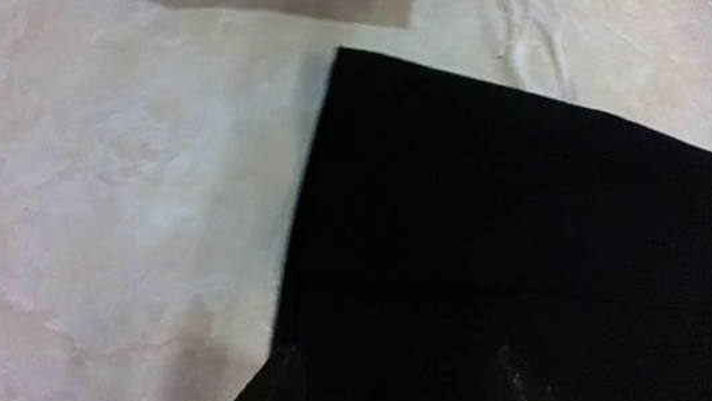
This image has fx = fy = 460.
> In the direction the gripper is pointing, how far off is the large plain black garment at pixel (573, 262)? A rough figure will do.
About 0.09 m.
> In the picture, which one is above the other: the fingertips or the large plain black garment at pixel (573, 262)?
The large plain black garment at pixel (573, 262).
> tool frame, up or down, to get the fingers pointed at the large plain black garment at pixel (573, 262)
Down.
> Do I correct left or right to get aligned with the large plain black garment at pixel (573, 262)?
Right.
